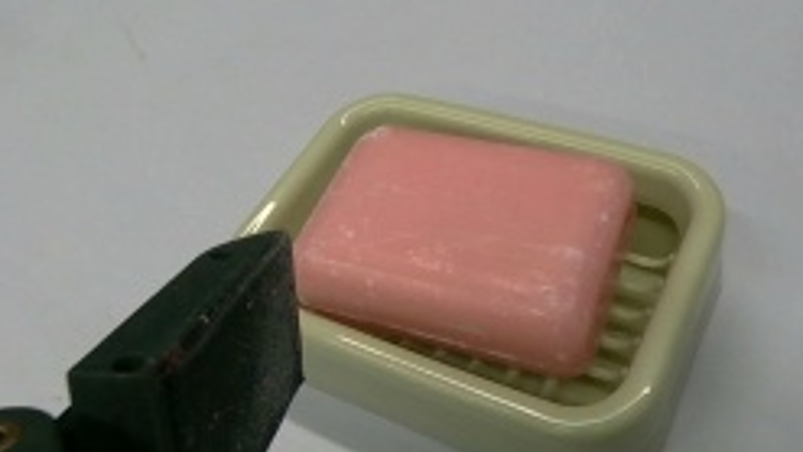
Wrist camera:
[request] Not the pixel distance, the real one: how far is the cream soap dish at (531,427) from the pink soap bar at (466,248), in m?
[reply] About 0.042 m.
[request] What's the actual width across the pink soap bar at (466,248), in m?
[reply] About 0.053 m.
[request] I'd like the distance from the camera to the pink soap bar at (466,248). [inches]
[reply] About 6.4 in.
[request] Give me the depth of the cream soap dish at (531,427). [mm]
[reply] About 152 mm.
